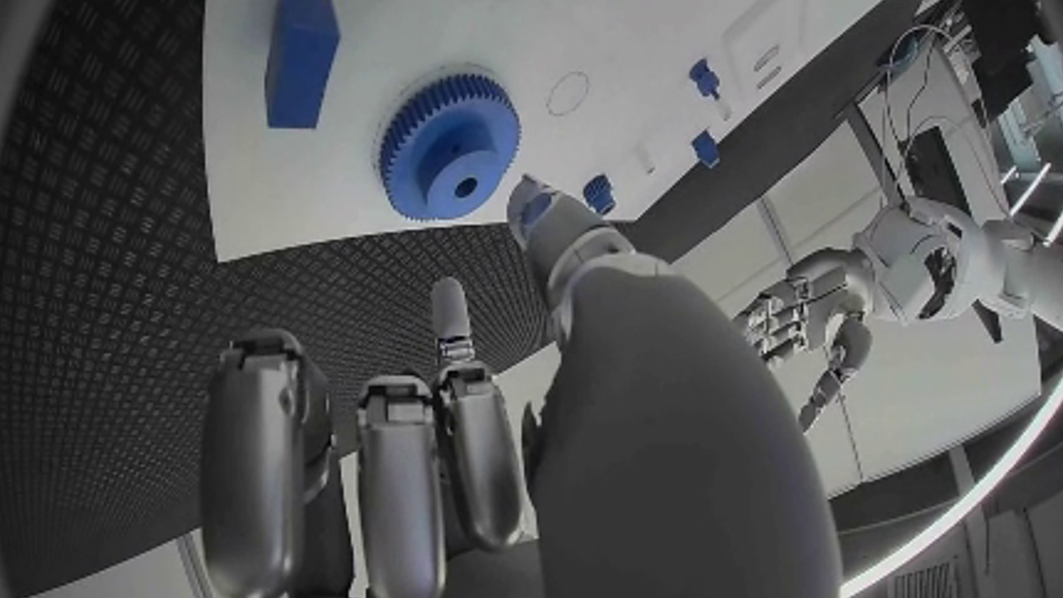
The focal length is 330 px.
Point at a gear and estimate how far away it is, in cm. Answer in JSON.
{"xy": [448, 151], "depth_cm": 11.1}
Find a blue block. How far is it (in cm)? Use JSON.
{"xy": [302, 53], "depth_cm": 4.8}
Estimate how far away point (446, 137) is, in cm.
11.0
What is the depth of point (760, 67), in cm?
18.3
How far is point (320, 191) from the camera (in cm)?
11.0
